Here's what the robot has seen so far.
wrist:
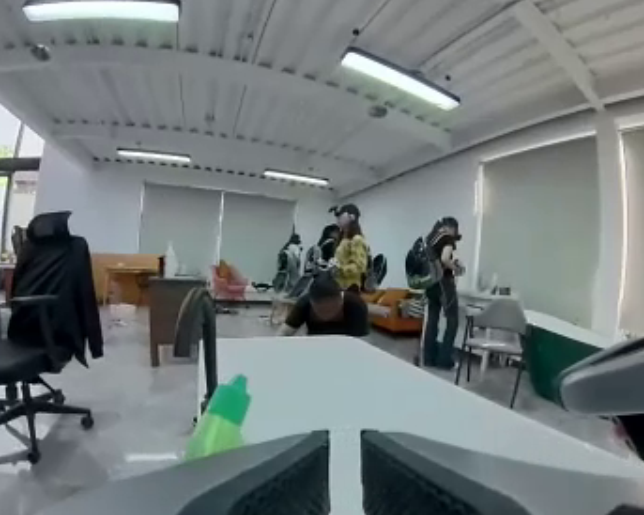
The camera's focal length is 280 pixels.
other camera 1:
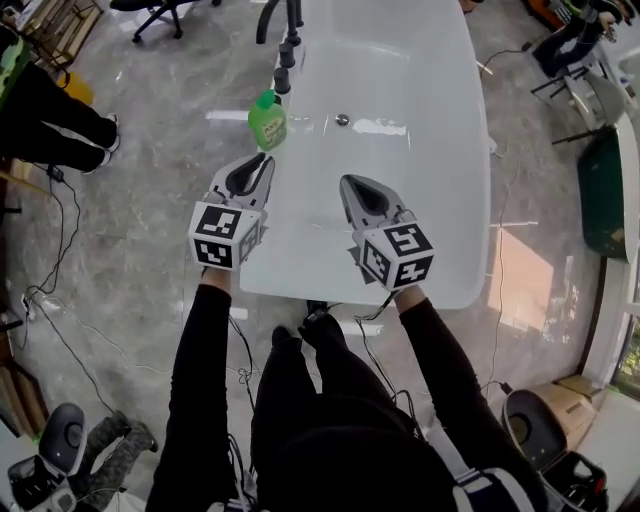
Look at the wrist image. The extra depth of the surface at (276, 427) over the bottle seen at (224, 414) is 38 cm.
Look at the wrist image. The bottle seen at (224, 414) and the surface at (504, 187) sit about 394 cm from each other.
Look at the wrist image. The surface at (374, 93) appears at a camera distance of 299 cm.
